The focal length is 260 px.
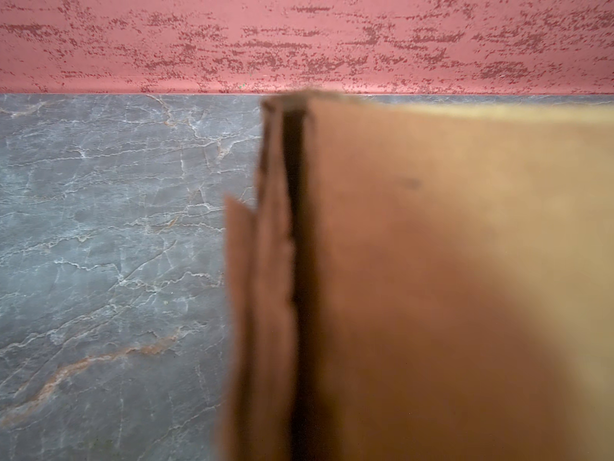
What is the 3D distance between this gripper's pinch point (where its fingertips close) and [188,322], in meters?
0.10

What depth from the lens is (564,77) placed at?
0.33 metres

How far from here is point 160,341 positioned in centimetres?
15.9

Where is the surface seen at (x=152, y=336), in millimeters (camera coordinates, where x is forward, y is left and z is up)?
(160, 102, -65)

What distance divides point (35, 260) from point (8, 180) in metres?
0.10

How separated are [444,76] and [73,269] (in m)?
0.41

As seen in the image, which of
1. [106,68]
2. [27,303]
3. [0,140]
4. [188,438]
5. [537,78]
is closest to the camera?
[188,438]

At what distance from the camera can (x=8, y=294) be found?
16.5 centimetres

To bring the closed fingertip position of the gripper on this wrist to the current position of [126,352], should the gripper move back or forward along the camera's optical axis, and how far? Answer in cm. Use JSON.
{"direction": "forward", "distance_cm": 6.1}

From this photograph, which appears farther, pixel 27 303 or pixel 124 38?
pixel 124 38

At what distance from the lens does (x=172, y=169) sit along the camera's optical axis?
23.0cm

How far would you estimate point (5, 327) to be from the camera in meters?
0.15

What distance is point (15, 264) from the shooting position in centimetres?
17.5

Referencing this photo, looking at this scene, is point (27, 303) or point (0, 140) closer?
point (27, 303)

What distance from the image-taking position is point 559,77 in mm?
328

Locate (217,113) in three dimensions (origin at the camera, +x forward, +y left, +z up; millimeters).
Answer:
(271, 98, 119)

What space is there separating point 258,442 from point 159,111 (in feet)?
1.01

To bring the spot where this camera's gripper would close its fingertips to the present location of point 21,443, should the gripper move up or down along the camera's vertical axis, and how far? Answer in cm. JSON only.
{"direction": "down", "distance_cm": 6.1}

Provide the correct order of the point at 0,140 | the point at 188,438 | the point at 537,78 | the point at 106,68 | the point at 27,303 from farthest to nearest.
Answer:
1. the point at 537,78
2. the point at 106,68
3. the point at 0,140
4. the point at 27,303
5. the point at 188,438

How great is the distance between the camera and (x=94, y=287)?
0.17m

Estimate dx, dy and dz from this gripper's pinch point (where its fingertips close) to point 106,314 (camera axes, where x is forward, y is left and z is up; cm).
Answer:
(7.0, 12.7, -0.4)

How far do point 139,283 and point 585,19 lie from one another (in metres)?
0.46

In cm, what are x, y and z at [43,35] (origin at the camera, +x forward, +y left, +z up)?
(25.3, 28.9, 20.0)

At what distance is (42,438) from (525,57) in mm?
506

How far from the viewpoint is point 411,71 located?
309mm

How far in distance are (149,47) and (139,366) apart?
30.4 cm

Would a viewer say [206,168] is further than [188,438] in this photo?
Yes
